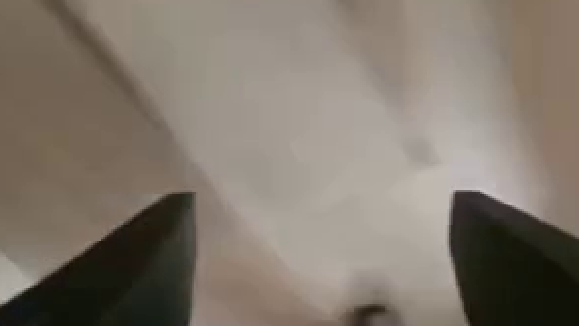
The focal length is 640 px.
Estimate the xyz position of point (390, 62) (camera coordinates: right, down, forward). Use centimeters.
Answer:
(1.8, -1.8, 11.3)

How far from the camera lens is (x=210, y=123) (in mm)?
116

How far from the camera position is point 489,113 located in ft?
0.414

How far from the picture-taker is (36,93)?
10.5cm

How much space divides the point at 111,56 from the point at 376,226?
0.071 metres

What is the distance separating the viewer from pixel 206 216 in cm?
13.3

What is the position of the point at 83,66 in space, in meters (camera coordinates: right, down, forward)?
(-0.034, -0.016, 0.103)

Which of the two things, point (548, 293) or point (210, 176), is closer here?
point (548, 293)

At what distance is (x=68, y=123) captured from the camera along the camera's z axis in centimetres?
11.1

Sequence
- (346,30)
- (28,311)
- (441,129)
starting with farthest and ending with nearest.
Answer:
1. (441,129)
2. (346,30)
3. (28,311)

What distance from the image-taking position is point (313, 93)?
0.115 m

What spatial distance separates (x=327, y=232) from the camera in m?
0.143

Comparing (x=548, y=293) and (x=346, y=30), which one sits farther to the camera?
(x=346, y=30)

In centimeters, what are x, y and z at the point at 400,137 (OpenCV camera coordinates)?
(2.2, -0.5, 12.6)

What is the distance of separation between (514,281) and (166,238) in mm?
46

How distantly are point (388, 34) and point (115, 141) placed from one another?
52mm

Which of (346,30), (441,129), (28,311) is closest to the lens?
(28,311)

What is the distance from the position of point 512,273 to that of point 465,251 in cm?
1.5

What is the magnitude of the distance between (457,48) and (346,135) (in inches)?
1.03

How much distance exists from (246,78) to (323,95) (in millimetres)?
15

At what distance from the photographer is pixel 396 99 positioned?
0.392ft

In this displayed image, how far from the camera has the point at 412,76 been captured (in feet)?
0.380

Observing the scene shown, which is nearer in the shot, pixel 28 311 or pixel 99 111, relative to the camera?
pixel 28 311
